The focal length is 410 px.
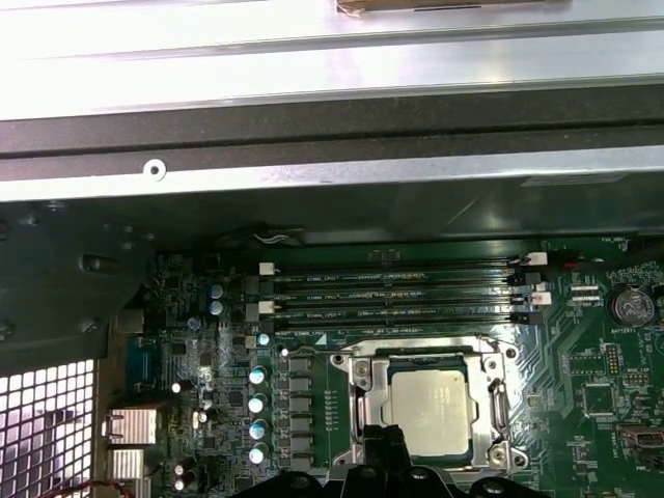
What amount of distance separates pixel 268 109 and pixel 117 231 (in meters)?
0.111

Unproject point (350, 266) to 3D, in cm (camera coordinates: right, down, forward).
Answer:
(1.0, 0.7, 23.3)

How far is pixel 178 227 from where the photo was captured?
0.587ft

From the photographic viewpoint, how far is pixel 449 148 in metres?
0.087

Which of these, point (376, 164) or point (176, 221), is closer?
point (376, 164)

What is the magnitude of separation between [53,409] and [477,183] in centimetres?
18.6

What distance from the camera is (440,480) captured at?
9.6 centimetres

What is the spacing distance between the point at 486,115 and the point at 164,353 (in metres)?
0.213

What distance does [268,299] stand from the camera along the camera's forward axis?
22.7 centimetres

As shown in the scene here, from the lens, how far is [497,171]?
3.37 inches

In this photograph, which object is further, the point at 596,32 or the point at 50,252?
the point at 596,32

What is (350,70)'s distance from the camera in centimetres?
27.2

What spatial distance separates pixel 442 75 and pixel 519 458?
23.4 centimetres

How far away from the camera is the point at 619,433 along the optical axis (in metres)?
0.215

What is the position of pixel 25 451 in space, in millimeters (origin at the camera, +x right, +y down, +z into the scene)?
(-117, 75, 155)

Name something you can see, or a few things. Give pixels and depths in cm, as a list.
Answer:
- cpu (431,410): 21.3 cm

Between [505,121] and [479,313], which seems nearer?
[505,121]

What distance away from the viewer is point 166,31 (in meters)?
0.282
